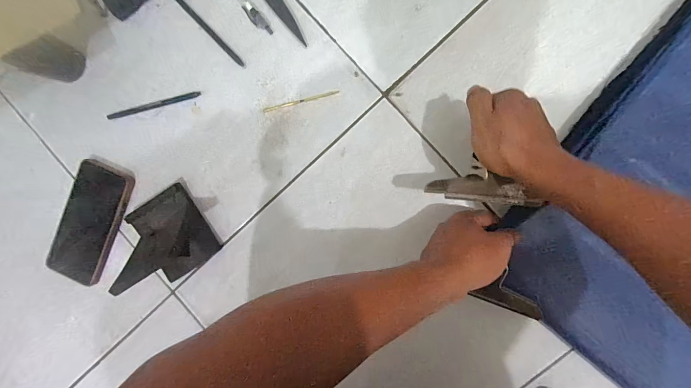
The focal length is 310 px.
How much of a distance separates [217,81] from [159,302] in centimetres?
32.7

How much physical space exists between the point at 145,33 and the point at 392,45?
13.21 inches

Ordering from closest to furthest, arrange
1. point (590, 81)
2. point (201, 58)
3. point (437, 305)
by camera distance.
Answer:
point (437, 305)
point (590, 81)
point (201, 58)

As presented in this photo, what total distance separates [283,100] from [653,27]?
1.498 feet

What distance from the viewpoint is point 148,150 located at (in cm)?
43.3

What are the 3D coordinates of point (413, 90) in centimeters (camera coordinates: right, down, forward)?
(8.8, -13.4, 39.9)

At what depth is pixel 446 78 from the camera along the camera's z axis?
1.302 feet

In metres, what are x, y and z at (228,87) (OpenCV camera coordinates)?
(-0.159, -0.144, 0.419)

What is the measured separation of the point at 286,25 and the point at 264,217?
25.1cm

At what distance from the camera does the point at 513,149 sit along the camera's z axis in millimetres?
282

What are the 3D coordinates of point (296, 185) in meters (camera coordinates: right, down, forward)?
(-0.066, -0.012, 0.411)

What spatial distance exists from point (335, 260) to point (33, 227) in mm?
556

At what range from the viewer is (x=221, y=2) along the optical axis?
1.336 feet

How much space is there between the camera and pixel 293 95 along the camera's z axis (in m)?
0.412

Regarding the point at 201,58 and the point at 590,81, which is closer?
the point at 590,81

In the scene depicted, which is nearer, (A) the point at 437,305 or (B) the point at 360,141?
(A) the point at 437,305

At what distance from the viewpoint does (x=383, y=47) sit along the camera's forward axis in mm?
396

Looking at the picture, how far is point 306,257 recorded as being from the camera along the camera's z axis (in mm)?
397

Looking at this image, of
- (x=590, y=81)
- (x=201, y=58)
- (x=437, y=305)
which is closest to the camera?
(x=437, y=305)

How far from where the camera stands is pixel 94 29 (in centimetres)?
42.7

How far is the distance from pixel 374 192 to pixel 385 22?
0.216 metres

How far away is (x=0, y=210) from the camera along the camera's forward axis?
494mm

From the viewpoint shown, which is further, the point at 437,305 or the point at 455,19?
the point at 455,19
